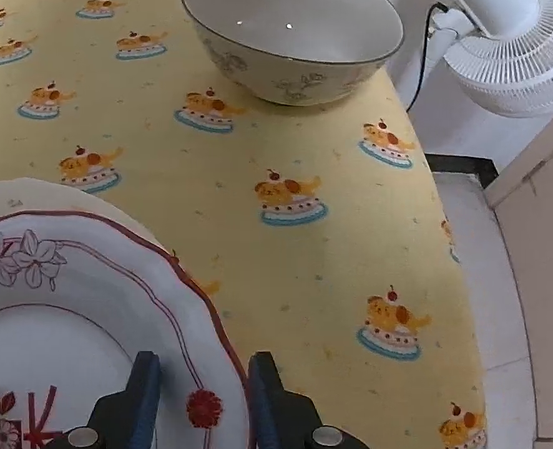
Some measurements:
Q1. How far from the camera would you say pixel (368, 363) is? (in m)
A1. 0.178

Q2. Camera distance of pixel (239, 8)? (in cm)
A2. 22.4

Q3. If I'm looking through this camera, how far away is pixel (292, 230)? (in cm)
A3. 20.3

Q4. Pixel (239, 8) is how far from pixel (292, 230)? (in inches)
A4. 5.9

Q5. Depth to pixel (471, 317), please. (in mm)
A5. 200

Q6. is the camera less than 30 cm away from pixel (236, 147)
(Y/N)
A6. Y

